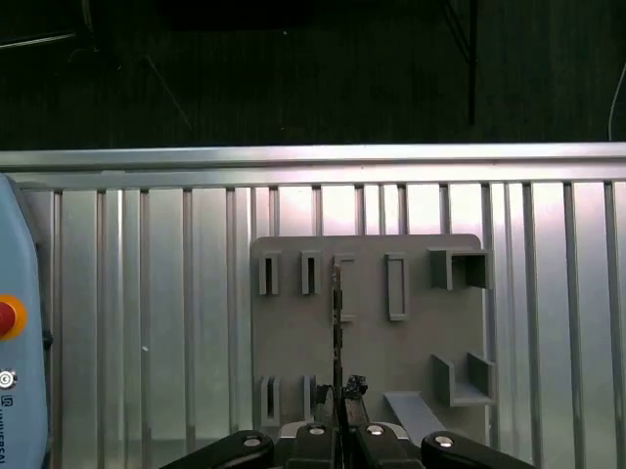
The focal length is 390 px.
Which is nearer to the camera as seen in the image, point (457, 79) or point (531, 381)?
point (531, 381)

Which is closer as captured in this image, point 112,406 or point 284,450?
point 284,450

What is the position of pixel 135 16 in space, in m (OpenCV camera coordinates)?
(-0.522, -0.665, 1.139)

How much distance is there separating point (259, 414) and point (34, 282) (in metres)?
0.22

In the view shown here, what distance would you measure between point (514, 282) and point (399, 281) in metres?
0.11

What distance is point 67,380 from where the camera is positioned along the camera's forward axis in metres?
0.34

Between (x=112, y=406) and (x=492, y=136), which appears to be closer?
(x=112, y=406)

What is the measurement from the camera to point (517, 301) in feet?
1.17

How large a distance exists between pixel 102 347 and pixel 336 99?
971mm

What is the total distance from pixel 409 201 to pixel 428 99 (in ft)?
2.96

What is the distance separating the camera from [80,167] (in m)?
0.35

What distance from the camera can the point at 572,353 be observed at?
357 millimetres

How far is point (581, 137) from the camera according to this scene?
1.15 meters

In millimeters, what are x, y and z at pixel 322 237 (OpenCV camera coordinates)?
(10, -2, 348)

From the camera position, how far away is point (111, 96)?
1123mm

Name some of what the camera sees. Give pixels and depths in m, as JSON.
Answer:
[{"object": "grey holder plate", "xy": [411, 342], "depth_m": 0.347}]

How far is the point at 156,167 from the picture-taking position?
355 mm

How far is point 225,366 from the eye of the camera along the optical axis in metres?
0.35
